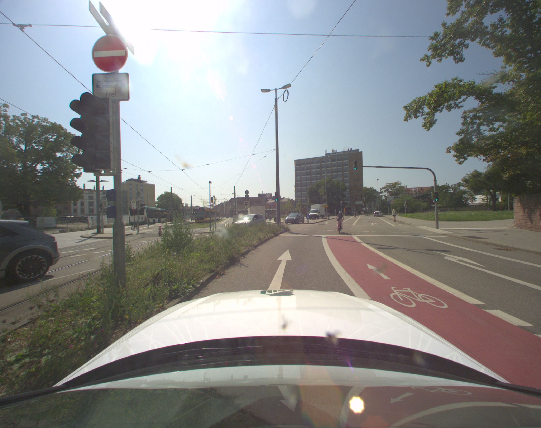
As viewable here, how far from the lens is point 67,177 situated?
3812cm

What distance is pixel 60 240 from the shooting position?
564cm

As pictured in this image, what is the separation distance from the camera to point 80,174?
42.7 meters

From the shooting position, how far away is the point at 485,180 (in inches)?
594

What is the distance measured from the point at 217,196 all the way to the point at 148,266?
18.3 m

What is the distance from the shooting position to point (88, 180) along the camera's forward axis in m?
18.3

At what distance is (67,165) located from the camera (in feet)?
132

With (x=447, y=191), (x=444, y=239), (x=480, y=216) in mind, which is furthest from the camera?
(x=447, y=191)

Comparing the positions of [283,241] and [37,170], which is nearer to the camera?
[283,241]

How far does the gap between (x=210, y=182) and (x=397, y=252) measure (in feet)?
53.5

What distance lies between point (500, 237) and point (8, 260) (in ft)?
62.6

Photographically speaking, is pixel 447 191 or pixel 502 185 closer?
pixel 502 185

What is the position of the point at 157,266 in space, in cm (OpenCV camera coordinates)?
(-249, 113, 433)

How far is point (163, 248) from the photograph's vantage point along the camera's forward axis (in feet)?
21.3

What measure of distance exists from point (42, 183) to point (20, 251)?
1745 inches

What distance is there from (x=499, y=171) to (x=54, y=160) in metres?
61.3

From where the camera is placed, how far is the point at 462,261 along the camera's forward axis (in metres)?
6.24

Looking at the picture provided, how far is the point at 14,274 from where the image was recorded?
485cm

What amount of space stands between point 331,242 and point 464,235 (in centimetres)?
880

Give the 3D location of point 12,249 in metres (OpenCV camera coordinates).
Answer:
(-6.13, 0.83, 4.74)

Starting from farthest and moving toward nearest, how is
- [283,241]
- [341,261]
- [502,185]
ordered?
[502,185] → [283,241] → [341,261]

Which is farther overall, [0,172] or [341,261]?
[0,172]

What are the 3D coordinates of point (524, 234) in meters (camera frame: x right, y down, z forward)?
(13.86, 1.20, 11.22)
